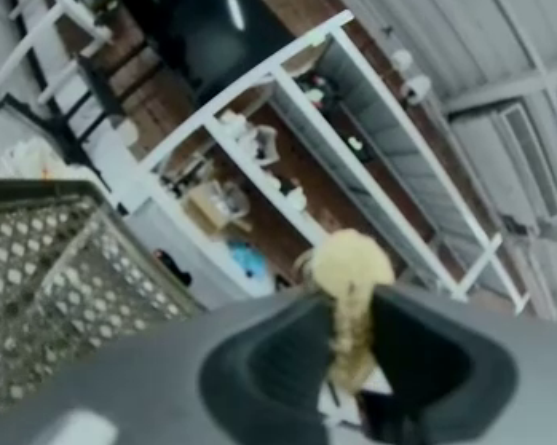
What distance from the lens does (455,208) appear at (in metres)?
1.318

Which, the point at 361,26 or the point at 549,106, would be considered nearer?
the point at 549,106

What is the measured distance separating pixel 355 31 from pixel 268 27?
2.971 ft

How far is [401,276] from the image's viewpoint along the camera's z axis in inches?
77.84

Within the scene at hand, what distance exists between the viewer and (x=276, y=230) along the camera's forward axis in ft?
5.956

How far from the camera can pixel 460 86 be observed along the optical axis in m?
1.453

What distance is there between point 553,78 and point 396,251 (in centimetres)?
176.1

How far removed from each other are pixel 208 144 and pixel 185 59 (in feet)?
1.874

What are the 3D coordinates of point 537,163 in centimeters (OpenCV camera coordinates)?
(195.3, -34.7, 112.5)

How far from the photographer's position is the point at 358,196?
1675 mm

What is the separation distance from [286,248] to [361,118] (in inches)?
43.89

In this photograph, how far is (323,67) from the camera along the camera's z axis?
1417mm

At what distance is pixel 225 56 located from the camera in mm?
1137

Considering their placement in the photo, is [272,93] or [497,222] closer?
[272,93]

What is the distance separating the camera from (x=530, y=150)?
109.9 cm

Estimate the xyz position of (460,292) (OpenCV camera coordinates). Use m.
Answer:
(1.210, 0.564, 1.383)

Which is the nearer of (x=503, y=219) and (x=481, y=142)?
(x=481, y=142)

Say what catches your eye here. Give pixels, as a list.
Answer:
- scrubber [345,283]
